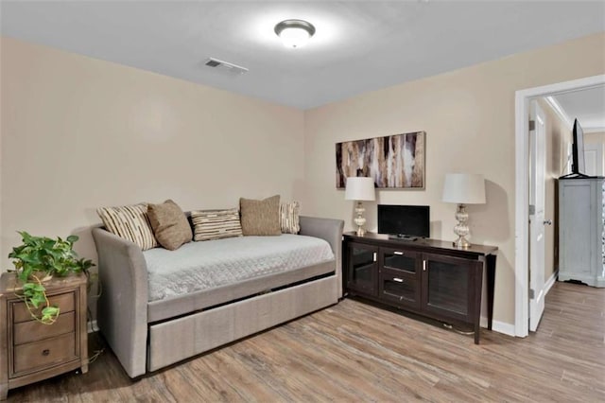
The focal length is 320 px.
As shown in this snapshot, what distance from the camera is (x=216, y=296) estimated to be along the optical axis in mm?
2371

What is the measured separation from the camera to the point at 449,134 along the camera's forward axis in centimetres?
299

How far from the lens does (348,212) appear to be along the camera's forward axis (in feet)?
12.8

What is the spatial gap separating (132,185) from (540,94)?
11.5 feet

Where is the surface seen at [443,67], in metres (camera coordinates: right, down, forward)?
(1.27, -1.20, 2.87)

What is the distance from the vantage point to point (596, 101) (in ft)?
12.3

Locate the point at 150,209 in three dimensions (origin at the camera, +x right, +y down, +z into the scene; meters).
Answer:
(-1.28, 0.07, 2.68)

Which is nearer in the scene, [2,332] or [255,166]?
[2,332]

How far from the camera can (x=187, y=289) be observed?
222 cm

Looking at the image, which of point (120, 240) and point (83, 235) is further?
point (83, 235)

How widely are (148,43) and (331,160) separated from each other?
238cm

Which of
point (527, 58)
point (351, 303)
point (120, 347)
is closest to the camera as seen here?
point (120, 347)

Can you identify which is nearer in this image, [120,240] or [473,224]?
[120,240]

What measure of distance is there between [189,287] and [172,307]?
0.55 ft

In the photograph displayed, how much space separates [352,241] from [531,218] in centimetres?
157

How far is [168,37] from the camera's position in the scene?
230 cm

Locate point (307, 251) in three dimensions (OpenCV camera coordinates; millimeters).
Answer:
(50, 474, 3043)

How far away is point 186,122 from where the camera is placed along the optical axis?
329cm

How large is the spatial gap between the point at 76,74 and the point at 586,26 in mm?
3799

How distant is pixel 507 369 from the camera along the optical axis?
2.12 metres

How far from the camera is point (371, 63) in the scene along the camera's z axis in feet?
9.12

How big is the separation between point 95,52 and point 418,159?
9.83ft

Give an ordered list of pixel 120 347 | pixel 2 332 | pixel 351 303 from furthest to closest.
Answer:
pixel 351 303 > pixel 120 347 > pixel 2 332
